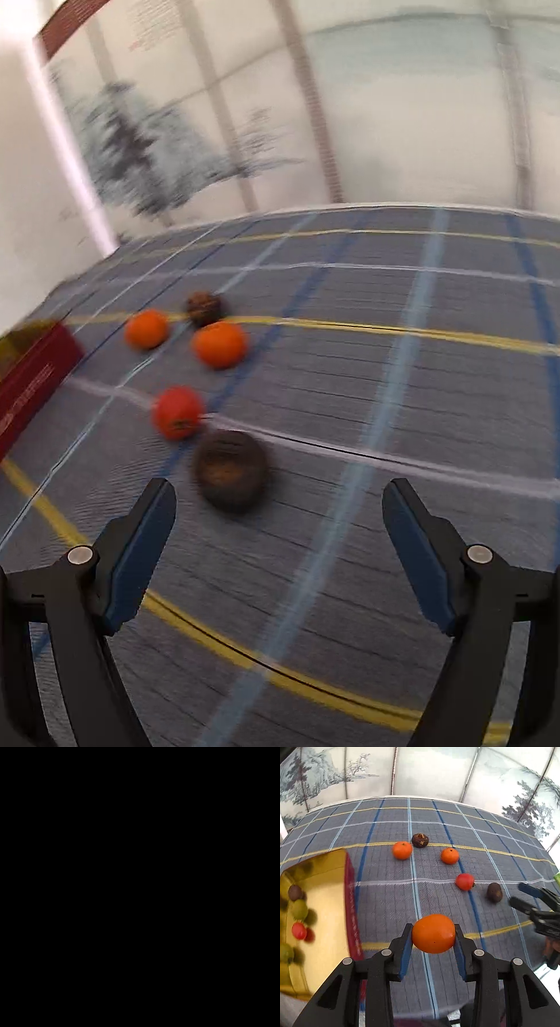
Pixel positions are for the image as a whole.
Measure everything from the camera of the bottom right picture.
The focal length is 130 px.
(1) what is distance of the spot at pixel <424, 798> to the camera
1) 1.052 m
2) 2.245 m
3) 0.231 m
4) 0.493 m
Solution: 4
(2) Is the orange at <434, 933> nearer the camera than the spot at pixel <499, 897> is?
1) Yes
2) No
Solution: 1
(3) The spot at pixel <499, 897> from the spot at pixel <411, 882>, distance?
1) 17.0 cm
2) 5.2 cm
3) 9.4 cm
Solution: 1
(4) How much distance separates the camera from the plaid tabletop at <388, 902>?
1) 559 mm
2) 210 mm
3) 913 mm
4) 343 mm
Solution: 2
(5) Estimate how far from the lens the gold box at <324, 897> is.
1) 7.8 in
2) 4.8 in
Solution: 1
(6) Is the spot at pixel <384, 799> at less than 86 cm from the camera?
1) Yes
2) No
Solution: 1
